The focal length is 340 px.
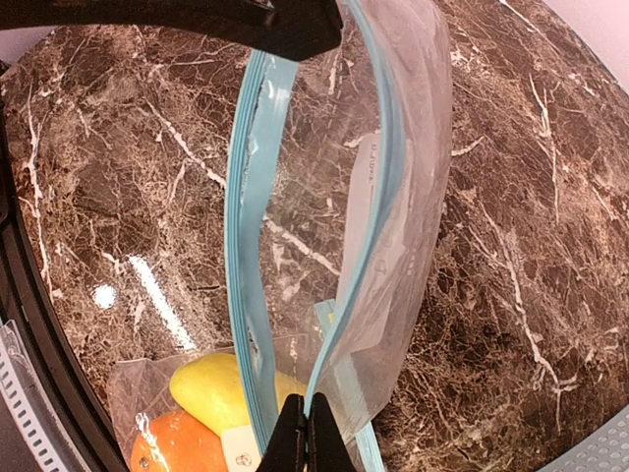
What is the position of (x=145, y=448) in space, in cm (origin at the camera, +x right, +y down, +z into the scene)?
(-9.9, 13.1, 16.4)

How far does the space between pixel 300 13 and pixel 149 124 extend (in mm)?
267

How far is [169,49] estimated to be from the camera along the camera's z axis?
0.979 feet

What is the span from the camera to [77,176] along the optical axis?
0.890 feet

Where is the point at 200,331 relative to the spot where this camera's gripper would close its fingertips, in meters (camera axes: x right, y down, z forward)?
(-0.080, 0.020, 0.147)

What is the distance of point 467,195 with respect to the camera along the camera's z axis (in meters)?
0.258

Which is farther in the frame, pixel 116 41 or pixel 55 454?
pixel 116 41

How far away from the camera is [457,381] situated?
0.228 metres

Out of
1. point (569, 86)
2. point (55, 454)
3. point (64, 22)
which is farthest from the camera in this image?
point (569, 86)

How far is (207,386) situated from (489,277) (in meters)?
0.223

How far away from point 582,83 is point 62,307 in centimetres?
61.2

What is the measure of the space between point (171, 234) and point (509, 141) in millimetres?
312

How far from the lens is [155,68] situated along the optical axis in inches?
11.56

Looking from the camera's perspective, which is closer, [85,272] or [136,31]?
[85,272]

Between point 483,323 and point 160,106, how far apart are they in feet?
1.117

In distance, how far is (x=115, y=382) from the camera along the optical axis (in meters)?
0.189

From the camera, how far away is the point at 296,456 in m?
0.062

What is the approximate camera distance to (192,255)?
25.3 centimetres

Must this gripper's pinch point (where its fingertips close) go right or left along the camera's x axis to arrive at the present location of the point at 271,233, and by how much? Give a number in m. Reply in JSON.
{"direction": "left", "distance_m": 0.026}

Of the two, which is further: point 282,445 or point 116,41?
point 116,41

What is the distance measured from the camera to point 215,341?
0.784ft

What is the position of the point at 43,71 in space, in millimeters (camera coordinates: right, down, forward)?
(-338, -213, 306)

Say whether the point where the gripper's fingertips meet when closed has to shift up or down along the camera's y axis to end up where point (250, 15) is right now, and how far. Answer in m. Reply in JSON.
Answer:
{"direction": "up", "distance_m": 0.100}

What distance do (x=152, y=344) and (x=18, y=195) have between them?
233 millimetres

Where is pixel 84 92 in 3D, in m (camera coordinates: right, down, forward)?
(-0.244, -0.158, 0.293)

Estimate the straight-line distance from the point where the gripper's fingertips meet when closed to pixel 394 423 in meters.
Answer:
0.171

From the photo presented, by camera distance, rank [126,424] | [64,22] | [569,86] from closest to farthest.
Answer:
[64,22] → [126,424] → [569,86]
